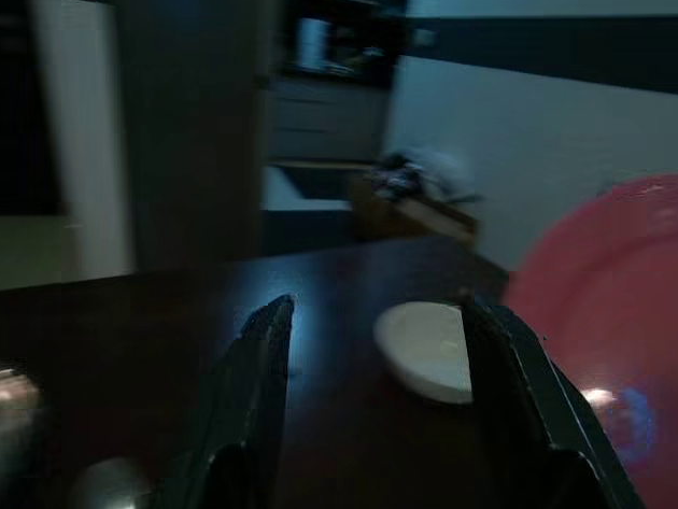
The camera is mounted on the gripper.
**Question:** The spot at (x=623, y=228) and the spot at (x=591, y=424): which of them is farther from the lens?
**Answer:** That's the spot at (x=623, y=228).

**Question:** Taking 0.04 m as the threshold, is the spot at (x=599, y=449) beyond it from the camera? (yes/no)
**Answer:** yes

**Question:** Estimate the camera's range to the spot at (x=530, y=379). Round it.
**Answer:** About 0.07 m.

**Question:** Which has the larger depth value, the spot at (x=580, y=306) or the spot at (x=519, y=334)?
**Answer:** I think the spot at (x=580, y=306).

